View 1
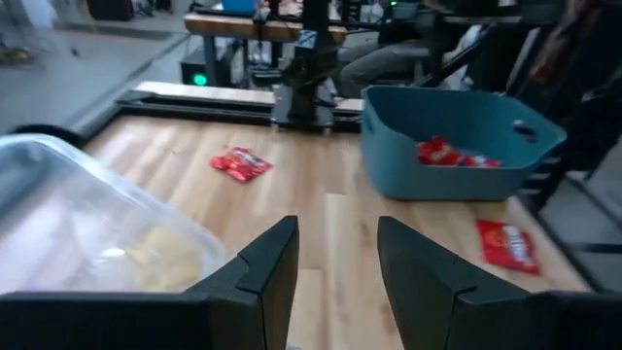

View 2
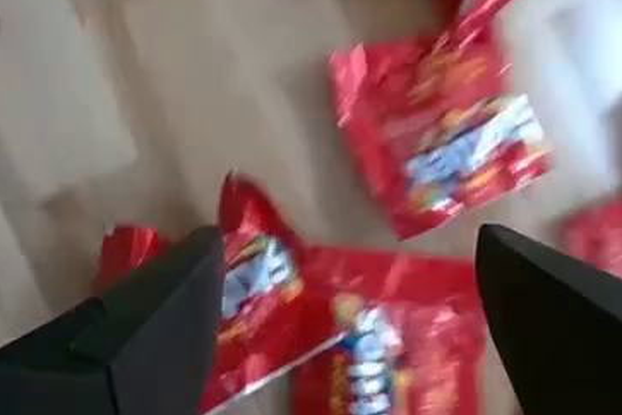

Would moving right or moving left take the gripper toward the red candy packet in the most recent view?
Right.
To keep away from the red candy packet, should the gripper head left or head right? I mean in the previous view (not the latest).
Left.
